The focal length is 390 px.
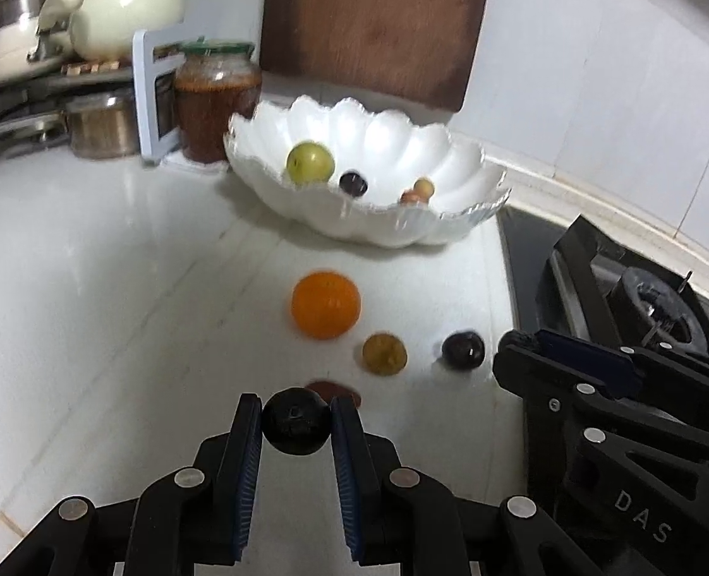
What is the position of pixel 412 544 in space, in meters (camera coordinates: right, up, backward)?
(0.012, -0.044, -0.057)

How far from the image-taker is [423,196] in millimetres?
409

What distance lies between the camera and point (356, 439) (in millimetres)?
91

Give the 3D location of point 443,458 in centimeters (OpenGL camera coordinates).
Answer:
(5.3, -9.4, -20.0)

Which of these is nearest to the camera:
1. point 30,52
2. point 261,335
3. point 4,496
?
point 4,496

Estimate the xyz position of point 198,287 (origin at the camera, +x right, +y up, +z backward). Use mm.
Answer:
(-113, 1, -268)

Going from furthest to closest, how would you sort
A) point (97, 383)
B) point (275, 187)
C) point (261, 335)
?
point (275, 187) → point (261, 335) → point (97, 383)

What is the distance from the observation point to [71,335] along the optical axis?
209 millimetres

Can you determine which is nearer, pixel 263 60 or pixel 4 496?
pixel 4 496

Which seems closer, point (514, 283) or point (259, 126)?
point (514, 283)

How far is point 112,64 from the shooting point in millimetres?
329

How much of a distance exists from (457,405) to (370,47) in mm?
409

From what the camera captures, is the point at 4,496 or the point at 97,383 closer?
the point at 4,496

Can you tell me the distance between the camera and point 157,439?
174mm

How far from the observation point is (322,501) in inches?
6.68

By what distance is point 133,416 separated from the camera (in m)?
0.18

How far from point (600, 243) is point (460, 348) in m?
0.22

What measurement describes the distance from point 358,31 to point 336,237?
0.28 metres

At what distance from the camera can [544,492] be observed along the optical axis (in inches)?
7.20

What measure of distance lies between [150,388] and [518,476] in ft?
0.73

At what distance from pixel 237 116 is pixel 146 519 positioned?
15.30 inches

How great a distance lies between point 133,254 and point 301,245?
0.14 m

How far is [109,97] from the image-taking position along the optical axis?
13.90 inches
